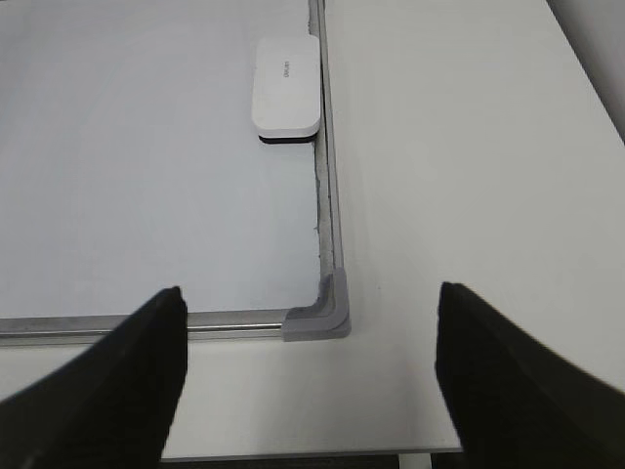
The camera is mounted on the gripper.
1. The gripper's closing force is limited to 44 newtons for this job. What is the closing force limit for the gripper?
The closing force limit is 44 newtons.
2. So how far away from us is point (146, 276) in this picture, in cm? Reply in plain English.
About 35 cm from the camera.
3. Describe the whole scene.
A framed board with a grey plastic corner lies on a plain white surface, and a white rounded block rests on the board near its edge. Two dark, blurry gripper fingers reach in from the bottom of the view. The rest of the surface around the board looks clear.
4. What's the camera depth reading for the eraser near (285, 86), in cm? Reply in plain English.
45 cm or so.
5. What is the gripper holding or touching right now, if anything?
Nothing, it's empty.
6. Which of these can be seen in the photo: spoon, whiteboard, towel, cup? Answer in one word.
Whiteboard
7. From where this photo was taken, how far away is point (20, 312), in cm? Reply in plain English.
Roughly 34 cm from the viewpoint.
